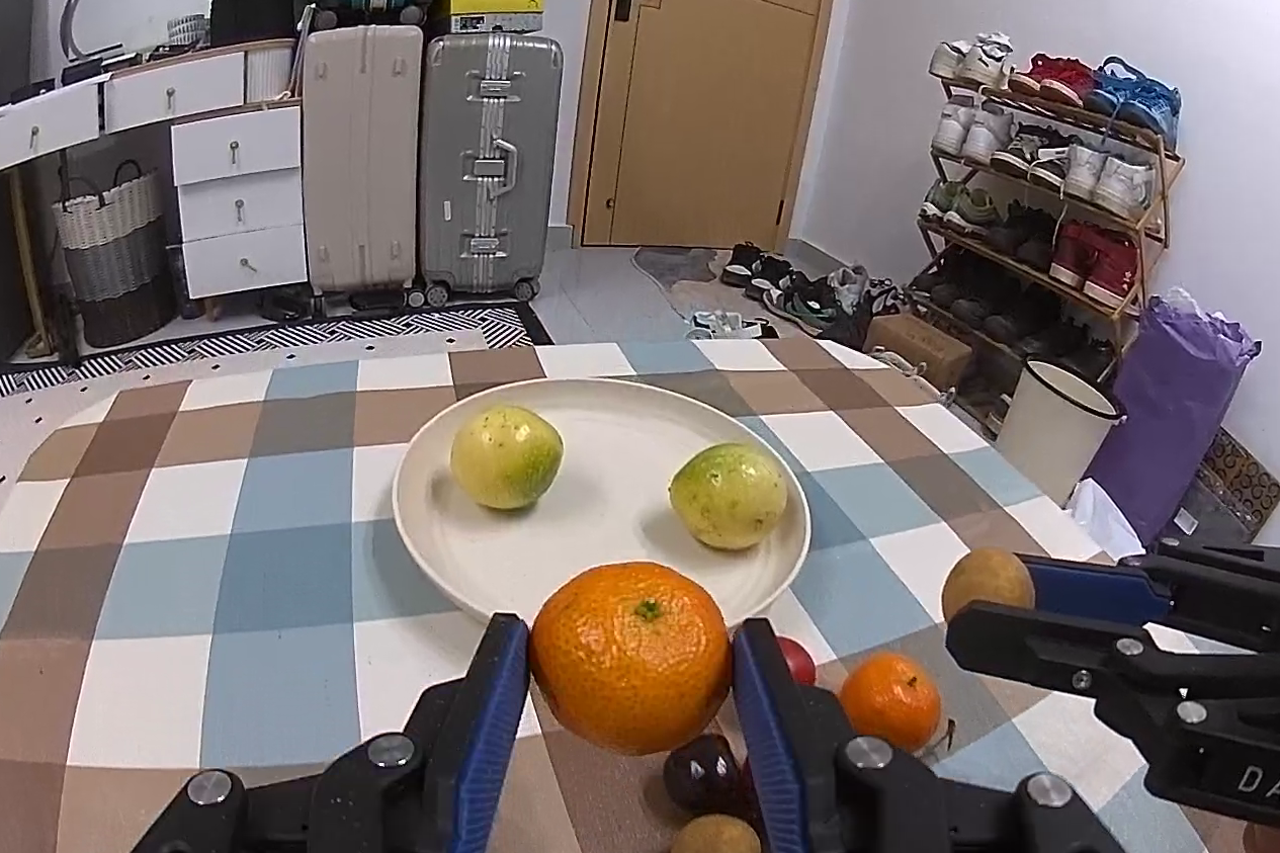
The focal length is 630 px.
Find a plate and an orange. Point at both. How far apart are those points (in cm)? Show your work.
Plate: at (463, 564), depth ≈ 26.9 cm
Orange: at (630, 656), depth ≈ 11.0 cm
Offset across the image ≈ 7.4 cm
Depth offset = 26.9 - 11.0 = 15.9 cm
Distance = √(offset across the image² + depth offset²) = √(7.4² + 15.9²) = 17.5 cm
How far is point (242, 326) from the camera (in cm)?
137.7
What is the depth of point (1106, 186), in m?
0.943
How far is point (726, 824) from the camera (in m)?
0.166
